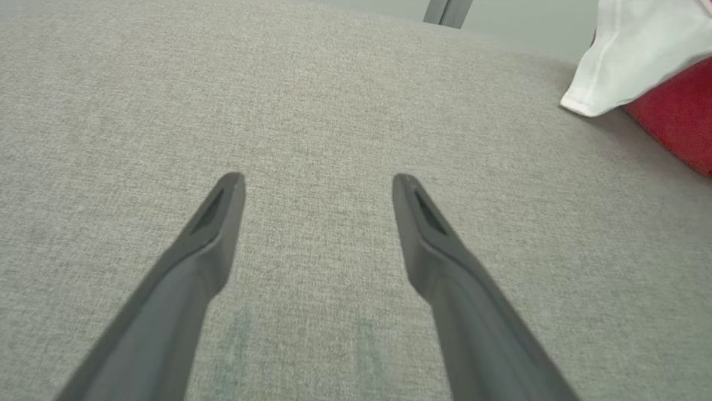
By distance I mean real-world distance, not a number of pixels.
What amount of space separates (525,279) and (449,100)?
0.445ft

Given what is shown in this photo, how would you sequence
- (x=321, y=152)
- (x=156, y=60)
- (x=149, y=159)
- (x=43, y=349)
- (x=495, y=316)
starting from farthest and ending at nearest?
(x=156, y=60), (x=321, y=152), (x=149, y=159), (x=43, y=349), (x=495, y=316)

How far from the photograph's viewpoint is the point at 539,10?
0.68 m

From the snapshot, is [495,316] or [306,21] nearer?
[495,316]

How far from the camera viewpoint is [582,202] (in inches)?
8.93

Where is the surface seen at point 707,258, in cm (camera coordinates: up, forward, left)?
(-3.2, 22.3, -19.3)

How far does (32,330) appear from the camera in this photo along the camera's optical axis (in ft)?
0.39

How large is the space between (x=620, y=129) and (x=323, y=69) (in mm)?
227

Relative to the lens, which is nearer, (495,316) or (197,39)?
(495,316)

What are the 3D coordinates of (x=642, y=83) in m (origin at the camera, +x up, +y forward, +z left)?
(0.080, 0.263, -0.195)

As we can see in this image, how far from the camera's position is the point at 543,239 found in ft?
0.67

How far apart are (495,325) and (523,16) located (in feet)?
2.52

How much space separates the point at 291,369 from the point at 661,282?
191mm

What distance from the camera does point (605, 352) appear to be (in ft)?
0.57

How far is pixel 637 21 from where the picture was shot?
0.28 metres

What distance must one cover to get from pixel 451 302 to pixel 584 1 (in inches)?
31.60

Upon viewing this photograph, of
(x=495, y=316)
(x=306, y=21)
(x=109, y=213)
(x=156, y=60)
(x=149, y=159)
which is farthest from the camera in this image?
(x=306, y=21)

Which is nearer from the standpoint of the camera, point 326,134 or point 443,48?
point 326,134

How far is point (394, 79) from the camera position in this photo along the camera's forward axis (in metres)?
0.27

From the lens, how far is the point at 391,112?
24.3 centimetres

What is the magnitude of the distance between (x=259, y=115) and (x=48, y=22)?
0.20m

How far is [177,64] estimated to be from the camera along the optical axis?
23.0 centimetres

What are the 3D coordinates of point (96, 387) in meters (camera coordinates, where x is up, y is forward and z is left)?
(-0.029, 0.052, 0.039)
